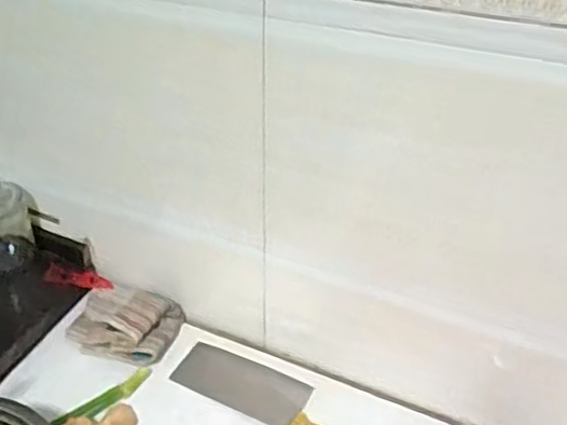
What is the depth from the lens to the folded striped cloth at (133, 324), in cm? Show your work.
Opposite edges: (80, 312), (176, 336)
Physical size parallel to the image plane: about 14.1 cm
Apparent size = sqrt((176 - 80)^2 + (336 - 312)^2) = 99 px
Focal length: about 710 px
Distance from the camera = focal length * physical size / apparent size = 710 * 14.1 / 99 = 101.1 cm
